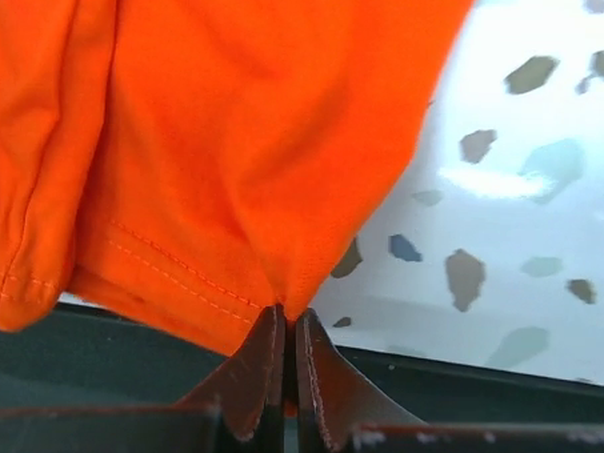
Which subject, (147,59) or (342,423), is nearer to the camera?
(342,423)

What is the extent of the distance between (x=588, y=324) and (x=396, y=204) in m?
0.072

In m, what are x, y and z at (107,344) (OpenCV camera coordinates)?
(-0.072, 0.044, 0.190)

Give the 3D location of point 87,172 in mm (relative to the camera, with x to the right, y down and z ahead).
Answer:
(-64, -16, 157)

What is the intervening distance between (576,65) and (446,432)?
0.462ft

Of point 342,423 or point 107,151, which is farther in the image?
point 107,151

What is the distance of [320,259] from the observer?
0.142 m

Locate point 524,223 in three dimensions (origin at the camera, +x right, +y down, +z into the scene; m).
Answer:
(0.067, -0.001, 0.158)

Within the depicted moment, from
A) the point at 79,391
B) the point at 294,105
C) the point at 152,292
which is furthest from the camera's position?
the point at 79,391

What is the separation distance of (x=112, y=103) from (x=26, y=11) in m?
0.032

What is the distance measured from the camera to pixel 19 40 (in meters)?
0.149

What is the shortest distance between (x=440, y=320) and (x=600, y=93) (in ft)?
0.264

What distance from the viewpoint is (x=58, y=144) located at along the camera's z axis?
0.152 metres

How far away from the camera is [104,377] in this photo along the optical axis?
0.194 metres

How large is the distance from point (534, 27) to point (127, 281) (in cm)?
13.8

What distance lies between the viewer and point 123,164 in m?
0.161

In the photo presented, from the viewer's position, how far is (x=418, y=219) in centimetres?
16.3

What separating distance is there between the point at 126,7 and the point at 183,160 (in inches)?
1.81

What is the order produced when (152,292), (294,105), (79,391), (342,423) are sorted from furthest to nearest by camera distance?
(79,391)
(152,292)
(294,105)
(342,423)

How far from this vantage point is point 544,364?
0.170 metres

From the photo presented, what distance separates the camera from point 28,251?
0.498ft

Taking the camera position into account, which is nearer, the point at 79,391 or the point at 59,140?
the point at 59,140

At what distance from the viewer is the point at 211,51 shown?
15.0 cm
